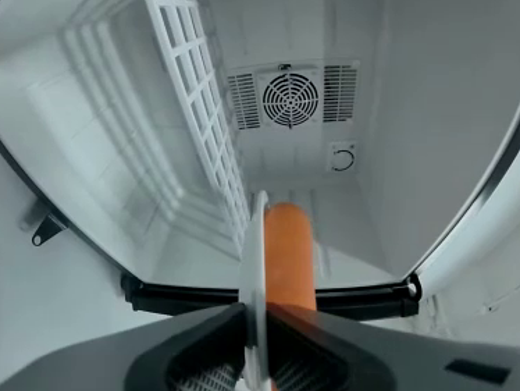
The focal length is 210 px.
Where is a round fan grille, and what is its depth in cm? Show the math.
Location: (288, 99)
Edge pixels: (270, 119), (310, 79)
Apparent span = sqrt((310 - 270)^2 + (119 - 79)^2) = 57 px
Actual span: about 8.8 cm
Depth = focal length * actual span / apparent span = 210 * 8.8 / 57 = 32.4 cm
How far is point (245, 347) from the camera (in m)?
0.10
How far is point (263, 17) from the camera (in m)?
0.23
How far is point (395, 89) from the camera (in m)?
0.23
